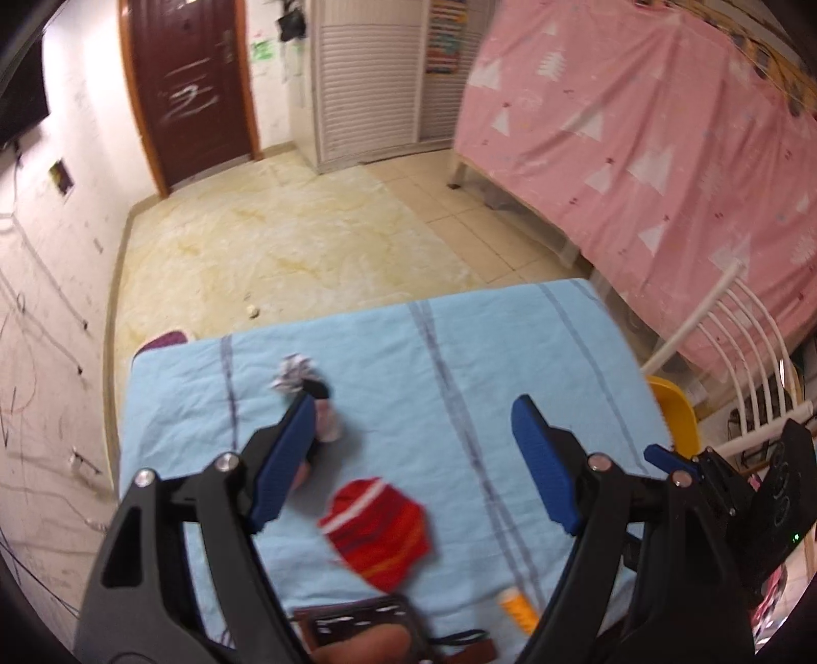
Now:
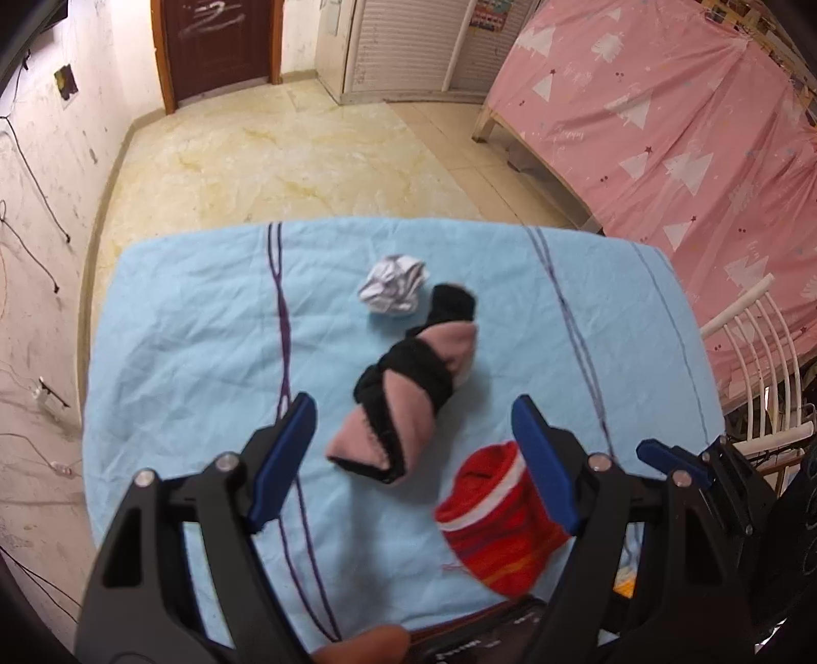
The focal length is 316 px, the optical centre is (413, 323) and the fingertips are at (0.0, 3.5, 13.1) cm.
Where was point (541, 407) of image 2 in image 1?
[409, 452]
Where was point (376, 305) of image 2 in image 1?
[280, 391]
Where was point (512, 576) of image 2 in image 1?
[380, 574]
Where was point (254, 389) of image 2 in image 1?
[218, 445]
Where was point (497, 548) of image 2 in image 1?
[362, 551]
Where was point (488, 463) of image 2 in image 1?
[354, 491]
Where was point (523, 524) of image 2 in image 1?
[376, 535]
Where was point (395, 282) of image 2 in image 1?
[289, 374]
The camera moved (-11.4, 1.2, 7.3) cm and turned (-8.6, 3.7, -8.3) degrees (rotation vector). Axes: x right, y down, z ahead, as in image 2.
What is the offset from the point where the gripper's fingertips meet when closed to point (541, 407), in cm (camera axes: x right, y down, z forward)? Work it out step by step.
In image 1: (409, 452)
Lens distortion: too large to triangulate
Depth ≈ 18.4 cm
Right of the camera ≈ 8.1 cm
Down from the camera ≈ 5.3 cm
Offset = (right, down, depth) − fingertips = (8.1, 5.3, 18.4) − (0.0, 3.5, 13.1) = (8.1, 1.8, 5.3) cm
If I closed now, would that point be between the fingertips? no
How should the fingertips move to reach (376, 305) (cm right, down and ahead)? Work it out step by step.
In image 1: (280, 391)
Lens distortion: too large to triangulate
Depth ≈ 17.1 cm
Right of the camera = (x − centre x) × depth / focal length = (376 − 413) × 17.1 / 316 = -2.0 cm
Down from the camera = (y − centre y) × depth / focal length = (305 − 323) × 17.1 / 316 = -1.0 cm
Offset = (right, down, depth) − fingertips = (-2.0, -1.0, 17.1) − (0.0, 3.5, 13.1) = (-2.0, -4.5, 4.0) cm
If I closed now, would that point be between the fingertips? no
